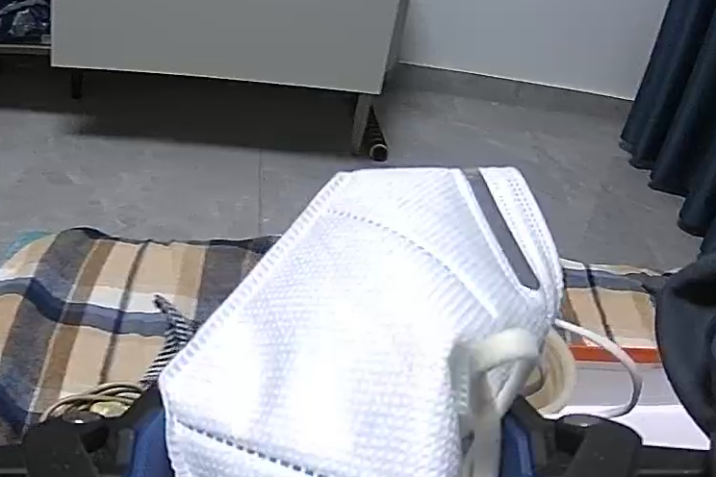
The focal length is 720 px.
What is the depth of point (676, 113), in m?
1.53
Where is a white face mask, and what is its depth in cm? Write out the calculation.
Location: (381, 339)
Endpoints: (162, 377), (523, 377)
Size in pixels = 523 - 162 = 361 px
Physical size: about 6.7 cm
Depth = focal length * physical size / size in pixels = 720 * 6.7 / 361 = 13.4 cm
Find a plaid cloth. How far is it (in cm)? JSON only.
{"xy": [65, 318], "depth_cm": 43.2}
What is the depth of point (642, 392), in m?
0.43
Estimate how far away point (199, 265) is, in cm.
49.5
